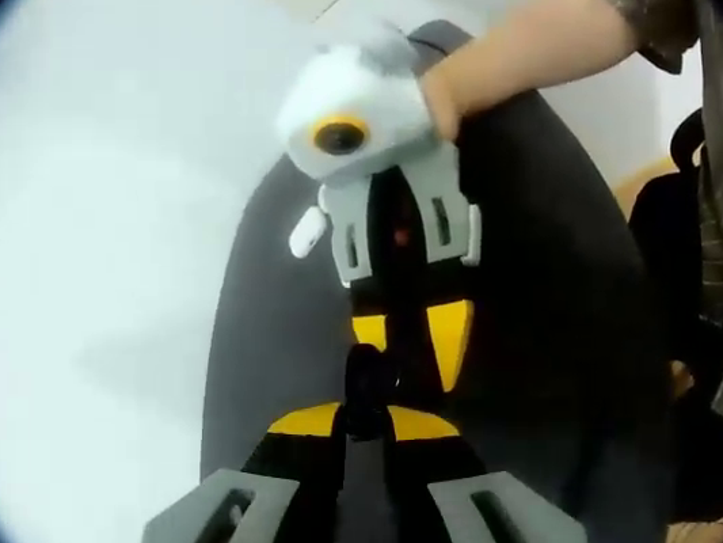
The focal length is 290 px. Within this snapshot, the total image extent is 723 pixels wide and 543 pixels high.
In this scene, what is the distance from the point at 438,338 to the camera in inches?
5.60

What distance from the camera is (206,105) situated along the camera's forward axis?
1.677 feet

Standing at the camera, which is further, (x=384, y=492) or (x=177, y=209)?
(x=177, y=209)

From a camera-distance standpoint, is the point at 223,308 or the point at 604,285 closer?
the point at 604,285

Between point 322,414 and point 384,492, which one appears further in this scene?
point 384,492

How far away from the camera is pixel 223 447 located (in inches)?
14.12

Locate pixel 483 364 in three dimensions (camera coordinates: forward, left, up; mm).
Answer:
(139, -65, -50)

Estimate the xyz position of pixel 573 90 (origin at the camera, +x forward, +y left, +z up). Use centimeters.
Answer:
(64.0, -72.9, 63.0)

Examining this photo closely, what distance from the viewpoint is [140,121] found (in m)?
0.50

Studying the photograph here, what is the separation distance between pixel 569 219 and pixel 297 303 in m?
0.27

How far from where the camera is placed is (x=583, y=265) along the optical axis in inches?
4.46

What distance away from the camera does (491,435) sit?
0.12 metres

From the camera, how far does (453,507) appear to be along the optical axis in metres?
0.05

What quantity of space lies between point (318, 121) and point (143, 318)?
611 millimetres

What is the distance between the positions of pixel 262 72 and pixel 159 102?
0.28 meters

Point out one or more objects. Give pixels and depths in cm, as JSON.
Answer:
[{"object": "dark grey mat", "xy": [559, 348], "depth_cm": 11.1}]

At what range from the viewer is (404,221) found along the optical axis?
0.567 ft

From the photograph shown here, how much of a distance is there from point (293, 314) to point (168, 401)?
442 mm
